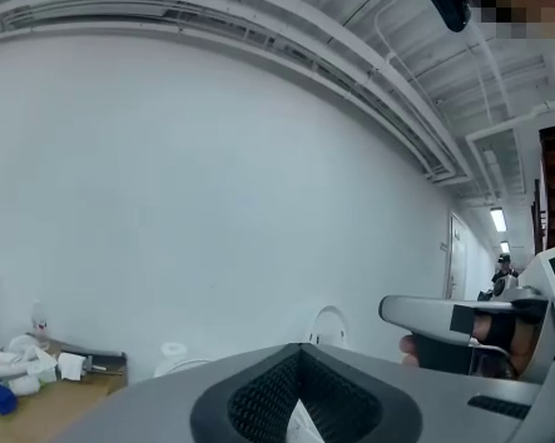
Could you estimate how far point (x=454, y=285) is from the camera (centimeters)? about 188.3 centimeters
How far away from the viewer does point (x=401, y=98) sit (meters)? about 1.194 meters
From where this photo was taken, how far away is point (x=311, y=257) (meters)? about 1.092 meters
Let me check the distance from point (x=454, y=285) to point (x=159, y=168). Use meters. about 3.372 meters
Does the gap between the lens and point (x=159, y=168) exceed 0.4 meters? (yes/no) yes
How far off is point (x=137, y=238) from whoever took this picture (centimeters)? about 77.4 centimeters
